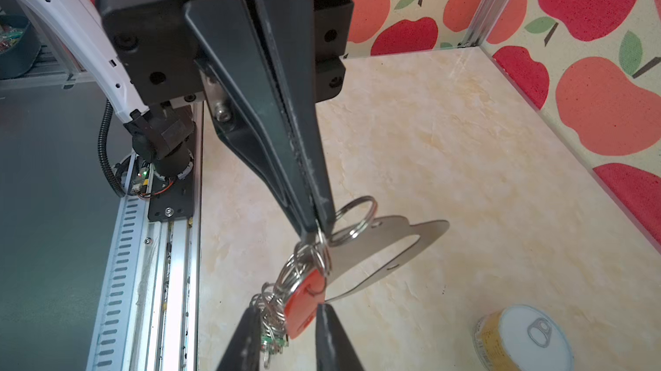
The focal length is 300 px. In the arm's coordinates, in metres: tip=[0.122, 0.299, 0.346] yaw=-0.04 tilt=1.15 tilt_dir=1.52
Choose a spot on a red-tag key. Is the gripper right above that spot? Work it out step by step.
Red-tag key: pixel (301, 297)
Spot straight below the gripper: (283, 330)
Gap right in the image ≈ 0.007 m
Gap up in the image ≈ 0.007 m
Image right, in the arm's axes = (cos(yaw), sin(yaw)) = (cos(-0.04), sin(-0.04)) = (0.999, -0.040)
Image up, in the arm's axes = (-sin(yaw), cos(yaw)) = (0.040, 0.999)
Move = gap right × image right + gap up × image up = 0.007 × (0.999, -0.040) + 0.007 × (0.040, 0.999) = (0.007, 0.007) m
New position = tip + move = (0.122, 0.299) + (0.007, 0.007) = (0.129, 0.306) m
Length of the move = √(0.007² + 0.007²) = 0.010 m
Lined up (within 0.02 m)? 0.010 < 0.02, so yes
